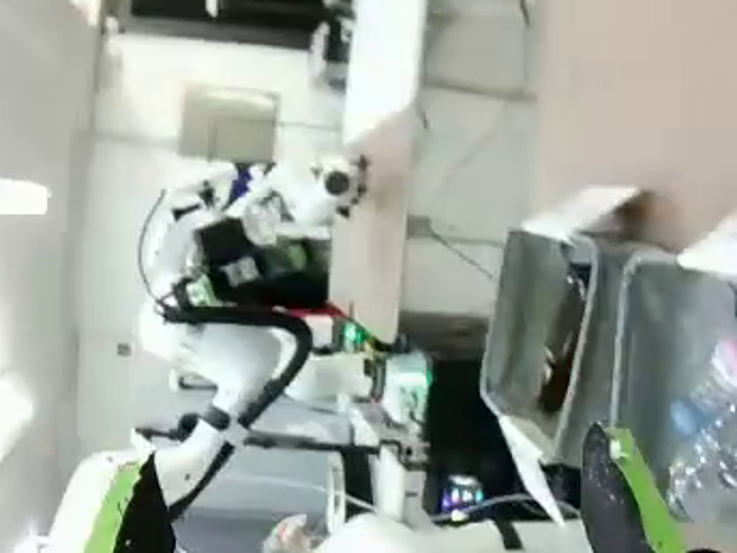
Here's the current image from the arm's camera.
The image puts the surface at (x=390, y=451) at a depth of 7.0 ft.
In this image, the depth of the surface at (x=112, y=125) is roughly 16.6 ft.
How much farther the surface at (x=5, y=28) is than the surface at (x=517, y=451) from the camera: 8.6 ft.
Relative to the camera, the surface at (x=238, y=136) is deeper than the surface at (x=463, y=253) by 9.8 ft.
The surface at (x=397, y=33) sits 7.0 ft from the camera.
